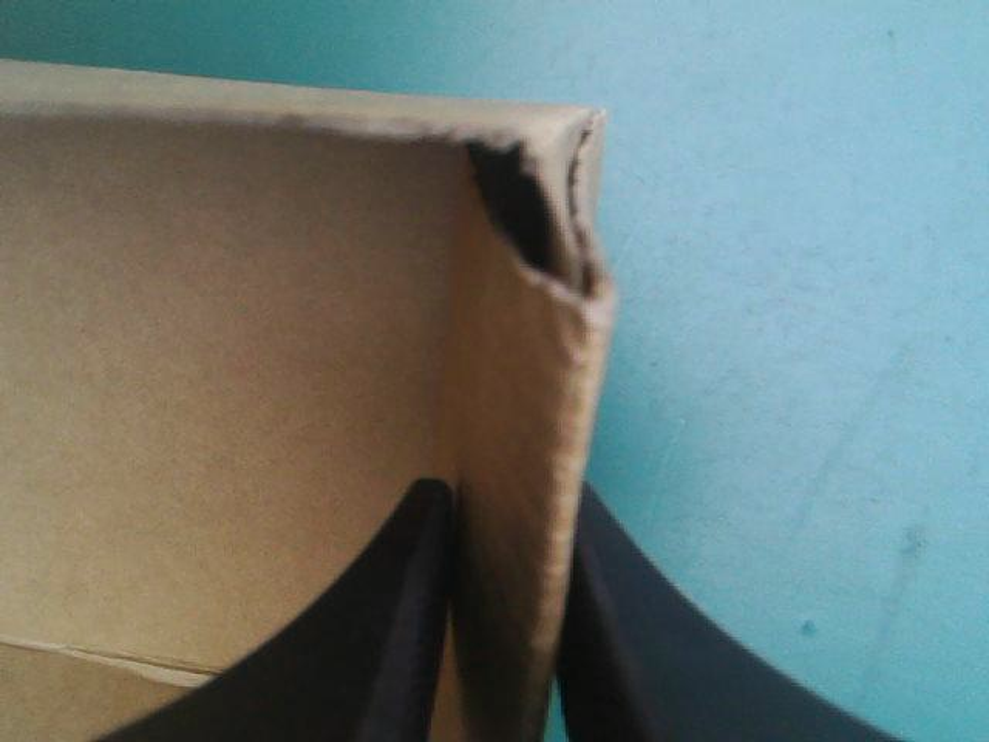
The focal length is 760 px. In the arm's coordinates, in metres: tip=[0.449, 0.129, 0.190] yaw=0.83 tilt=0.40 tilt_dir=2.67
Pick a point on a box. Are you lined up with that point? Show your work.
Box: at (289, 302)
Where the gripper would land: (534, 451)
Gap right in the picture: about -0.056 m
Gap up in the picture: about 0.041 m
Picture right, in the arm's axes = (cos(yaw), sin(yaw)) = (cos(0.83), sin(0.83)) = (0.675, 0.738)
Picture up, in the arm's axes = (-sin(yaw), cos(yaw)) = (-0.738, 0.675)
Move = gap right * picture right + gap up * picture up = -0.056 * (0.675, 0.738) + 0.041 * (-0.738, 0.675) = (-0.068, -0.014) m
Goal = tip + move = (0.449, 0.129) + (-0.068, -0.014) = (0.381, 0.115) m
Distance to move = sqrt((-0.068)^2 + (-0.014)^2) = 0.069 m
Lined up (within 0.02 m)? 0.069 >= 0.02, so no
